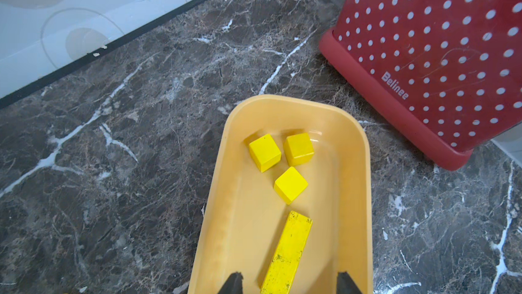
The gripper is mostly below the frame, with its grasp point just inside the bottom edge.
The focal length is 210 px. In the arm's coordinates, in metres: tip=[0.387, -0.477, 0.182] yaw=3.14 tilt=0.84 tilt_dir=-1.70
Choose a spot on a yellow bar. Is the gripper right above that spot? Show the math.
Yellow bar: pixel (286, 256)
Going straight down, the gripper lands at: (271, 265)
Gap right in the image ≈ 0.016 m
Gap up in the image ≈ 0.008 m
Image right, in the arm's axes = (cos(yaw), sin(yaw)) = (cos(3.14), sin(3.14)) = (-1.000, 0.002)
Image up, in the arm's axes = (-sin(yaw), cos(yaw)) = (-0.002, -1.000)
Move = gap right × image right + gap up × image up = 0.016 × (-1.000, 0.002) + 0.008 × (-0.002, -1.000) = (-0.016, -0.008) m
Target = tip + move = (0.387, -0.477) + (-0.016, -0.008) = (0.371, -0.485) m
Length of the move = √((-0.016)² + (-0.008)²) = 0.018 m
Lined up (within 0.02 m)? 0.018 < 0.02, so yes
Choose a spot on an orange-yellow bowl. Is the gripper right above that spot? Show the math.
Orange-yellow bowl: pixel (350, 207)
Going straight down, the gripper lands at: (271, 265)
Gap right in the image ≈ 0.093 m
Gap up in the image ≈ 0.059 m
Image right, in the arm's axes = (cos(yaw), sin(yaw)) = (cos(3.14), sin(3.14)) = (-1.000, 0.002)
Image up, in the arm's axes = (-sin(yaw), cos(yaw)) = (-0.002, -1.000)
Move = gap right × image right + gap up × image up = 0.093 × (-1.000, 0.002) + 0.059 × (-0.002, -1.000) = (-0.093, -0.059) m
Target = tip + move = (0.387, -0.477) + (-0.093, -0.059) = (0.294, -0.536) m
Length of the move = √((-0.093)² + (-0.059)²) = 0.110 m
Lined up (within 0.02 m)? 0.110 ≥ 0.02, so no
